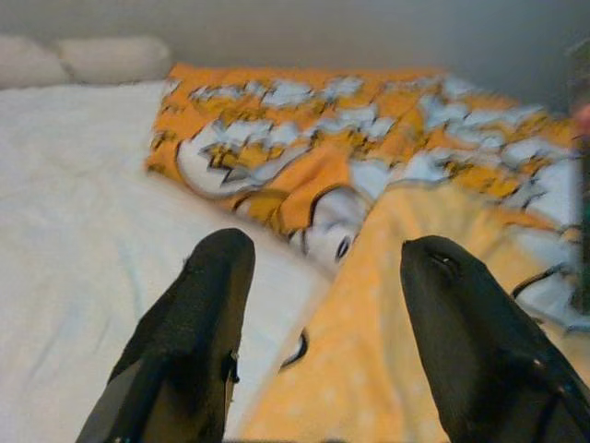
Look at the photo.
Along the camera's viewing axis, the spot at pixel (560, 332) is 30.3 cm out.
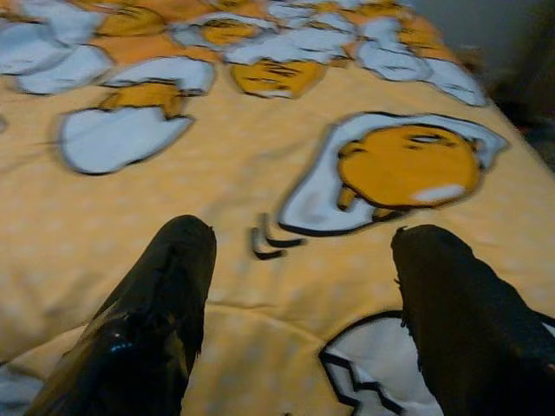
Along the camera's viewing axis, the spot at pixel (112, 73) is 45.6 cm out.
